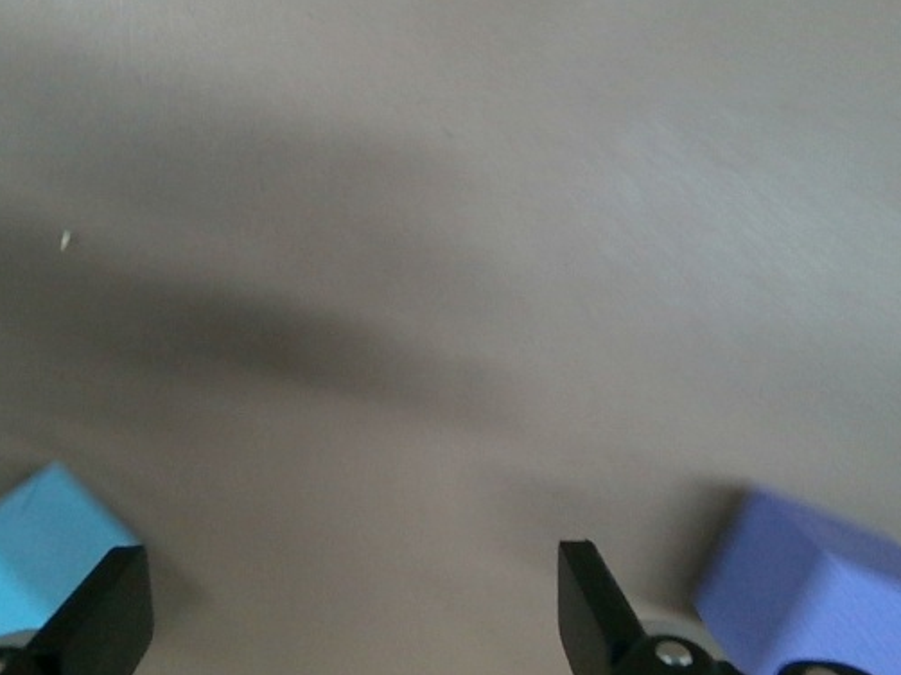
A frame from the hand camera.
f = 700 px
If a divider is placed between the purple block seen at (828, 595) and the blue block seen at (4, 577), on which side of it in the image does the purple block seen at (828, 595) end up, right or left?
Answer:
right
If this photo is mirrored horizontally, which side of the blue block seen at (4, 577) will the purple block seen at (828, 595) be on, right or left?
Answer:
left
